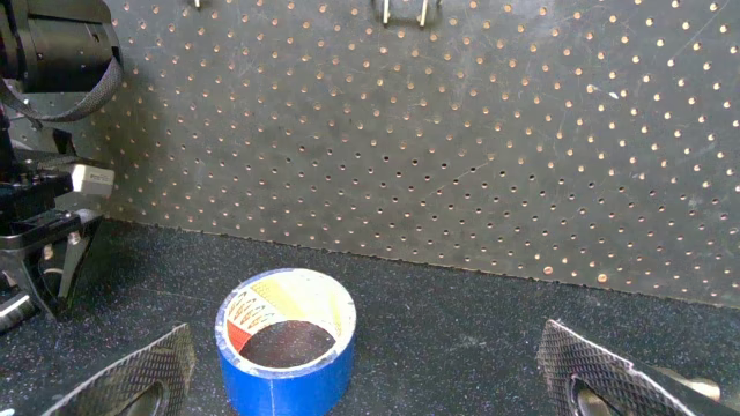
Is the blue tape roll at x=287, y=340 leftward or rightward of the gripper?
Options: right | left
left
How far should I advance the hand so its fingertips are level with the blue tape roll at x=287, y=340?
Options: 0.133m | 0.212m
0.133m
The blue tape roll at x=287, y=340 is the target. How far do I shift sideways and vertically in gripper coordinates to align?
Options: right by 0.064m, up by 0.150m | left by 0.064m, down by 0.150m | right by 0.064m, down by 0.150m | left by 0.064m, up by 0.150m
left by 0.064m, down by 0.150m
